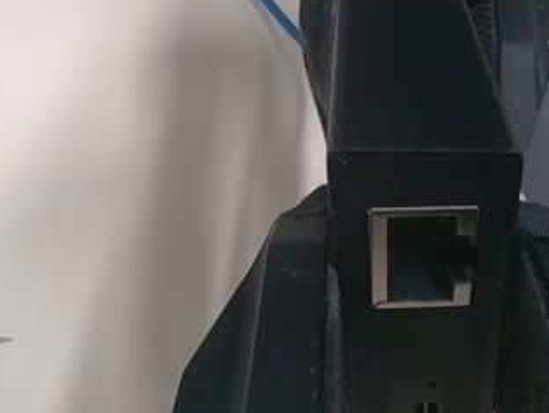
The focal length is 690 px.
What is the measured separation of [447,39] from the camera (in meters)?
0.090

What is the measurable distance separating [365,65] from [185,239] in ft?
0.551

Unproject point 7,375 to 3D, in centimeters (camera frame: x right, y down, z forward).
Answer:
(-7.0, 4.5, 19.5)

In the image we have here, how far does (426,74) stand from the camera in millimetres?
83

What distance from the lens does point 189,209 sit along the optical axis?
25.7cm

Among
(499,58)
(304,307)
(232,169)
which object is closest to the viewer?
(304,307)

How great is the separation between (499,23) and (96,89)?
0.204 meters

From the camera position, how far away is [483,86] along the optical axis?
79 mm

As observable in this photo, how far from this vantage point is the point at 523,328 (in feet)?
0.235

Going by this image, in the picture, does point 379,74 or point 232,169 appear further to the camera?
point 232,169

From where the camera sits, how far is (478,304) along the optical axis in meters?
0.076

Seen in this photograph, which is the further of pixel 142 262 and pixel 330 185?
pixel 142 262

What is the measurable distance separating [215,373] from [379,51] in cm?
4.6

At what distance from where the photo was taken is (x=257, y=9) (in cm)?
37.7

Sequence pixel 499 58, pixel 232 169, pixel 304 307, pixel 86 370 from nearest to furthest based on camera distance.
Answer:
pixel 304 307, pixel 499 58, pixel 86 370, pixel 232 169

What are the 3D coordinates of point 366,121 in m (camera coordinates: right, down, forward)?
(0.011, -0.010, 0.077)

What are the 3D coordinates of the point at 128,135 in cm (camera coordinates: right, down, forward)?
(-5.7, -2.8, 27.7)

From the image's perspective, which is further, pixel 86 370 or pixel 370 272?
pixel 86 370

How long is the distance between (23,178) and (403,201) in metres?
0.200

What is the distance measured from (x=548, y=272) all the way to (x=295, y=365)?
0.093 ft

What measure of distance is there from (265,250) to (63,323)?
147mm

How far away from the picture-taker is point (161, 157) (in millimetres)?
273

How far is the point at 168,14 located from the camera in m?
0.349
